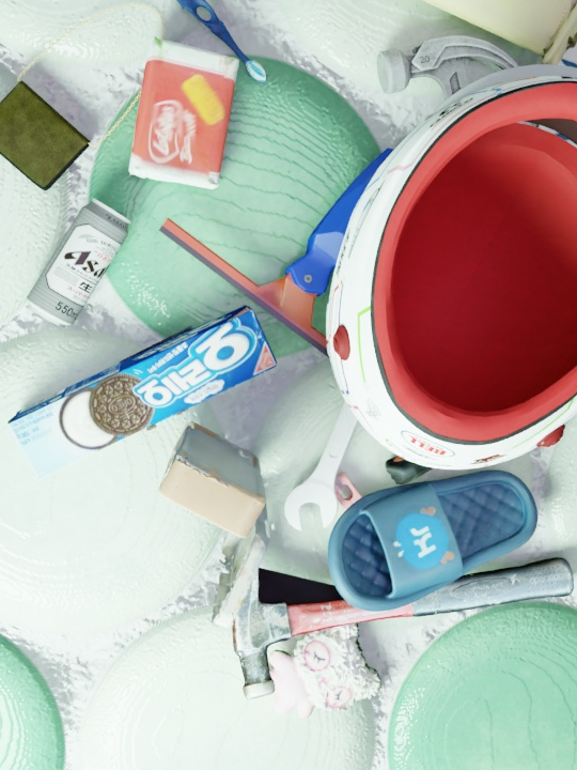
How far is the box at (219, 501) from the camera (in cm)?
78.6
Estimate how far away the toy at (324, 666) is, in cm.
90.9
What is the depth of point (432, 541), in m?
0.851
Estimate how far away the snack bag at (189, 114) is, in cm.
83.4
